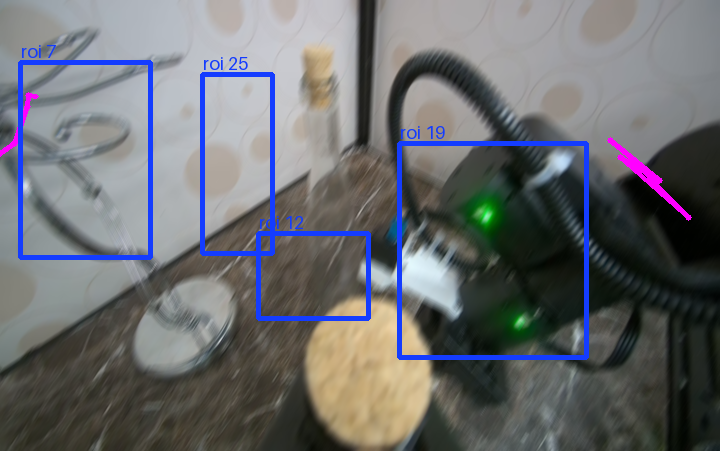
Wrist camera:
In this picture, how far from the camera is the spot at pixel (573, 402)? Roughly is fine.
33 centimetres

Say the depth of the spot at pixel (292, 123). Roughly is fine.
58 centimetres

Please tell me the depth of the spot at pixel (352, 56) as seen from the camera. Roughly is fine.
62 centimetres

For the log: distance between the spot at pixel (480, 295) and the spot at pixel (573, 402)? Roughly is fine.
29 centimetres

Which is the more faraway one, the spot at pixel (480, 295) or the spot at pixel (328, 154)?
the spot at pixel (328, 154)

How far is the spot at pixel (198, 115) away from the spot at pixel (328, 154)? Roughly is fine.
34 centimetres

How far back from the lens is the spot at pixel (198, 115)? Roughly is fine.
43 centimetres

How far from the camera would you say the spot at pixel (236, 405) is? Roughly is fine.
33 centimetres

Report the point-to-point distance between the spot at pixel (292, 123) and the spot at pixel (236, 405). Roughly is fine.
51 centimetres

